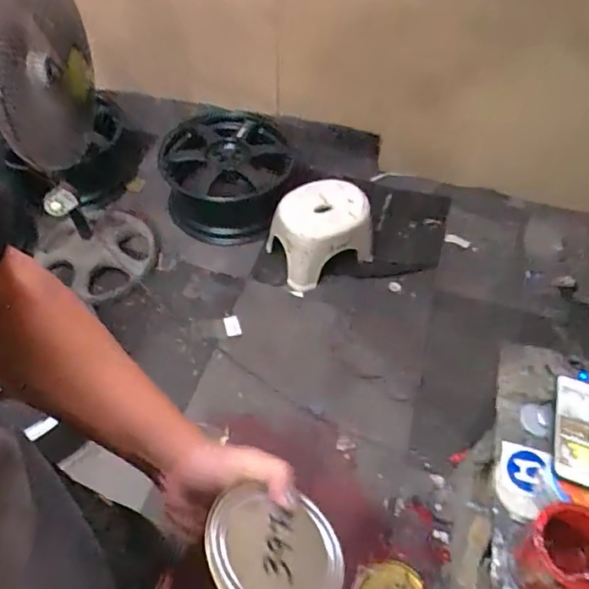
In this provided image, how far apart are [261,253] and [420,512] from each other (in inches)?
37.95

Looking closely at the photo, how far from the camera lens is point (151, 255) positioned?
6.032 feet

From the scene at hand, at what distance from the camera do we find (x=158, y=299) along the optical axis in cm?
178.8

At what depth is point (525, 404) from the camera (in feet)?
2.76

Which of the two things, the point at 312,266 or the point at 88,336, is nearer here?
the point at 88,336

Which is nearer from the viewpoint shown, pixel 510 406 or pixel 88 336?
pixel 88 336

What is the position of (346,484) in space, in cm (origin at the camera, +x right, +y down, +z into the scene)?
(13.8, 50.4, 134.2)

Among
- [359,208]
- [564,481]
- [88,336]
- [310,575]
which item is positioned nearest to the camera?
[310,575]

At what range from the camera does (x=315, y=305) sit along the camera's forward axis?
5.603ft

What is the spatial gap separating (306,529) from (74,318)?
0.809 feet

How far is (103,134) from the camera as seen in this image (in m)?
1.88

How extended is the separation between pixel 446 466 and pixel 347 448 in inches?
11.18

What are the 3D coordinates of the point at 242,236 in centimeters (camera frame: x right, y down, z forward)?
(-18.8, -21.0, 183.2)

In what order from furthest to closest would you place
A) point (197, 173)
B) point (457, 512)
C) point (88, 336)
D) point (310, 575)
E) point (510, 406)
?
point (197, 173), point (457, 512), point (510, 406), point (88, 336), point (310, 575)

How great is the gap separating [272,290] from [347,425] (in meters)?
0.53

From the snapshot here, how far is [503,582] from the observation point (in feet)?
2.30

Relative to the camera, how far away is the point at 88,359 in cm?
40.8

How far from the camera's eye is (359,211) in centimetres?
166.3

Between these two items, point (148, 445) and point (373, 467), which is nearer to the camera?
point (148, 445)

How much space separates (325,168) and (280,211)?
0.43 metres

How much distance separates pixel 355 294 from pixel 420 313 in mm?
225

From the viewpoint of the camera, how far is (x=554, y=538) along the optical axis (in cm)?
65.9

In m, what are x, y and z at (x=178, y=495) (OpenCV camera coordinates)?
(-0.097, 0.169, 0.425)
